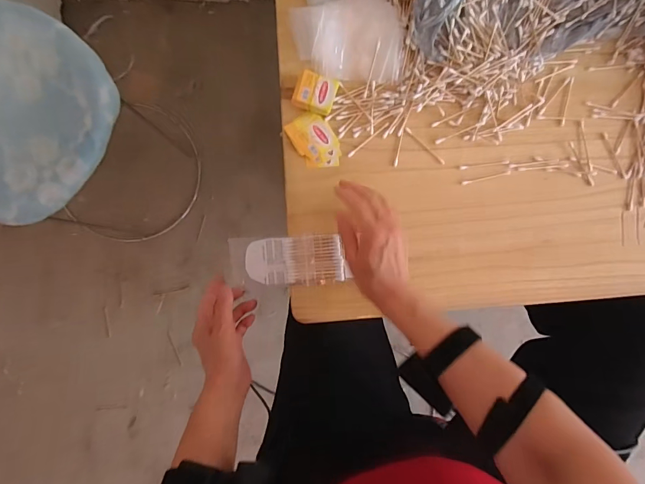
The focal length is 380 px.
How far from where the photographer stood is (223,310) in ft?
1.449

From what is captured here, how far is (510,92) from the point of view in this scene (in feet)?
1.621

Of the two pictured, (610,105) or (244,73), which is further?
(244,73)

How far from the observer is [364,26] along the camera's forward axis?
468 mm

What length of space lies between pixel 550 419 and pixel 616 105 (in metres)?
0.454

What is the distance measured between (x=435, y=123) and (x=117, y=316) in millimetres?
861

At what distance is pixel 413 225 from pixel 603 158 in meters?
0.284

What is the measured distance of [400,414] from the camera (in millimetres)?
499

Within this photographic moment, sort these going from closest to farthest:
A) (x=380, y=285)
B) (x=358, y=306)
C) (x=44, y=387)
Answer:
1. (x=380, y=285)
2. (x=358, y=306)
3. (x=44, y=387)

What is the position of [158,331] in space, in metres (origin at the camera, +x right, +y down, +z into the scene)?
(-0.405, 0.223, 0.965)

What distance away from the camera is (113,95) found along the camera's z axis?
0.570m

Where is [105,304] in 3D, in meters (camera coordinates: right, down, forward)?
(-0.519, 0.152, 0.944)

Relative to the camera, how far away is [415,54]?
0.490 m

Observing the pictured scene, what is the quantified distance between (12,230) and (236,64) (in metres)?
0.641

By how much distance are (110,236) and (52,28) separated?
0.510m

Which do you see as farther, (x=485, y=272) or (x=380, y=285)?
(x=485, y=272)

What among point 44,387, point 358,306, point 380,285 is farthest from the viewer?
point 44,387

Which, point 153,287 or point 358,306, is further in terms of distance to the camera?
point 153,287

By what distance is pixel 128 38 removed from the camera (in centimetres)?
96.4

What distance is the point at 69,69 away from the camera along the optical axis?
0.554 meters

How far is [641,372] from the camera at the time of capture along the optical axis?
0.482 m

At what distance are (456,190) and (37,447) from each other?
112.9 centimetres

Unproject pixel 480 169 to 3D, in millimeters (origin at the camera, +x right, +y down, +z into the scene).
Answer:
(211, -97, 492)
